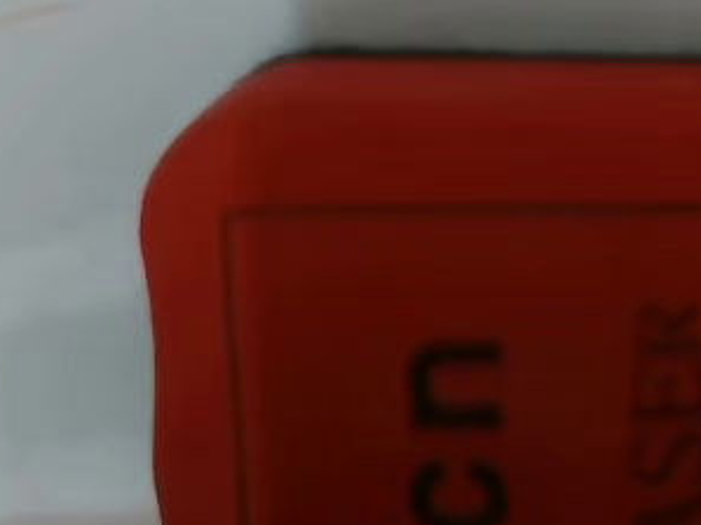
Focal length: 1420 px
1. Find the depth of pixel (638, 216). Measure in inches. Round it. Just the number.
3
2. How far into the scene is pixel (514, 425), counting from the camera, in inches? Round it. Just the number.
3
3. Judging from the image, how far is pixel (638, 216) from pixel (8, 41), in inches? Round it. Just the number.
2
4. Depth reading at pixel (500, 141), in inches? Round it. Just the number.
3
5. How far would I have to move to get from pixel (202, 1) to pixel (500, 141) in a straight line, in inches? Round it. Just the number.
1
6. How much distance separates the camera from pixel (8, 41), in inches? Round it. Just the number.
4
